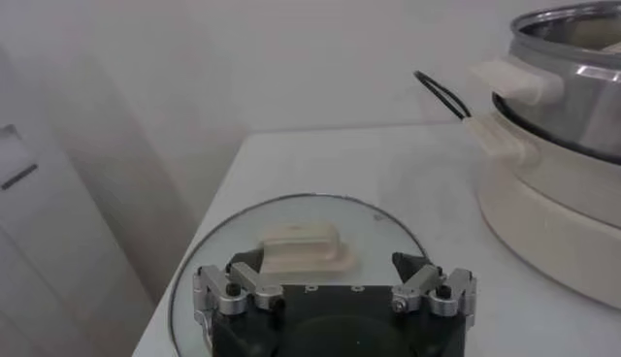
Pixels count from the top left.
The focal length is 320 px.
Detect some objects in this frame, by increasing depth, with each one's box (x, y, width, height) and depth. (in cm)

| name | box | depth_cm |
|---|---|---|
| stainless steel steamer pot | [494, 2, 127, 162] | 37.9 |
| white cabinet | [0, 51, 153, 306] | 52.0 |

